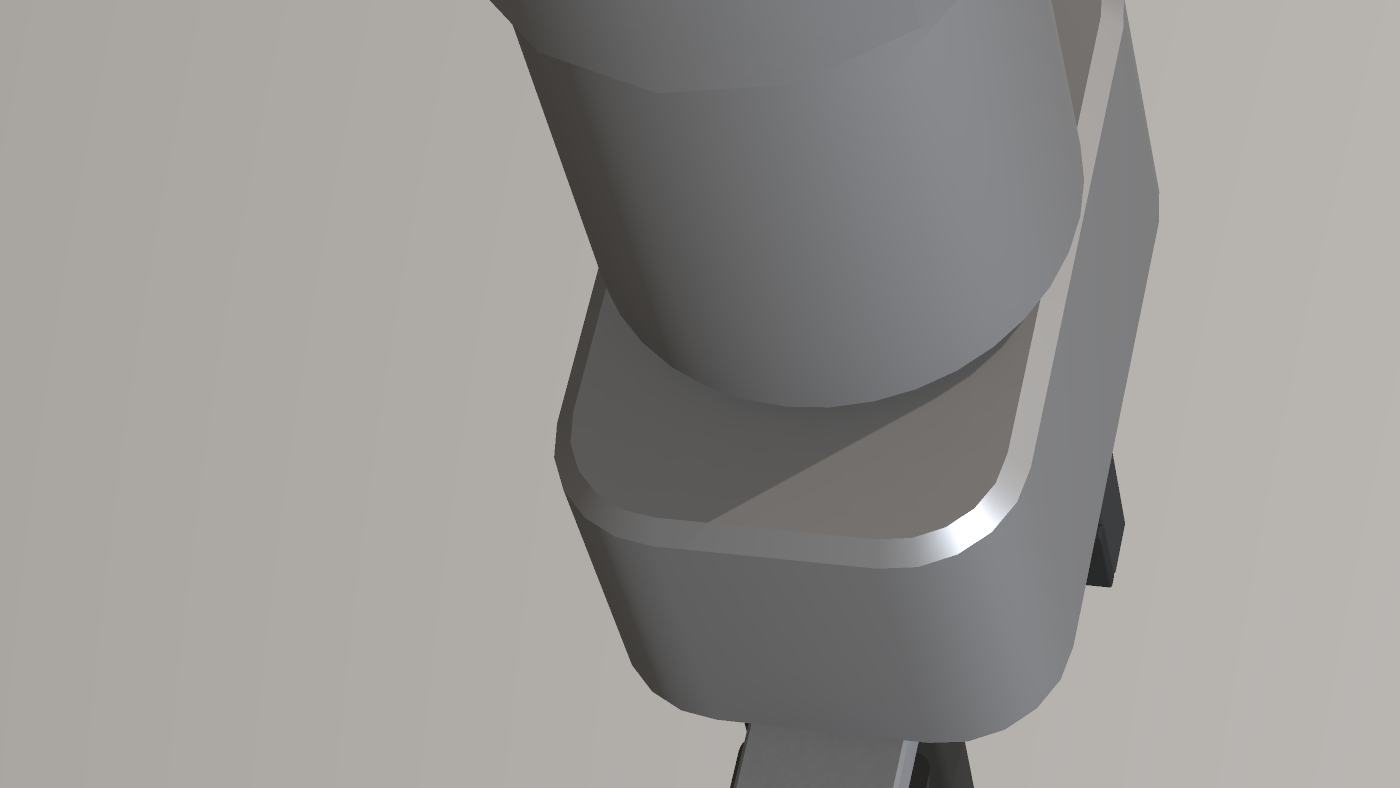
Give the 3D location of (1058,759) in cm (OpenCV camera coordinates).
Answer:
(12.5, 12.7, 173.5)

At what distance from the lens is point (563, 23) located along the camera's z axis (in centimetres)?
50.5

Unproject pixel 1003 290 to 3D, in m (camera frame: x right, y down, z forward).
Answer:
(0.034, -0.012, 0.556)

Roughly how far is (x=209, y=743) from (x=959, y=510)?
120.2 cm

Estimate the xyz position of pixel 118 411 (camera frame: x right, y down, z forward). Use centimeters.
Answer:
(-20.4, 0.6, 175.0)

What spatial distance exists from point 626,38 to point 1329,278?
127.4 centimetres

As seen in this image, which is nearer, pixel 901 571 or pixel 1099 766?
pixel 901 571

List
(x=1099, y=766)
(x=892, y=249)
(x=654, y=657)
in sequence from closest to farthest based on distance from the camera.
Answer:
(x=892, y=249), (x=654, y=657), (x=1099, y=766)

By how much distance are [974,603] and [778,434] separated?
29mm

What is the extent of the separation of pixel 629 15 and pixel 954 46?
40mm

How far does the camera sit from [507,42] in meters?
1.765

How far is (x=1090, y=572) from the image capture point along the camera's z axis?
712mm

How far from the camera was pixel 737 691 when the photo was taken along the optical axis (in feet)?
1.933

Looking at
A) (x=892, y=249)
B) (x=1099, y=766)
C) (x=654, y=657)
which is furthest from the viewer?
(x=1099, y=766)

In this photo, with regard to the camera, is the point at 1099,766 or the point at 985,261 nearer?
the point at 985,261

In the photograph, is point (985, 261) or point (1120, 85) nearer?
point (985, 261)

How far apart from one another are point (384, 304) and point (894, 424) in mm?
1199

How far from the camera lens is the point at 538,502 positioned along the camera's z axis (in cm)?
174.6

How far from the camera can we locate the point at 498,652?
5.707ft

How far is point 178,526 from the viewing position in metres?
1.745

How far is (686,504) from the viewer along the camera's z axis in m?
0.562

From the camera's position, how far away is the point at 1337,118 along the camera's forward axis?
1.762 metres
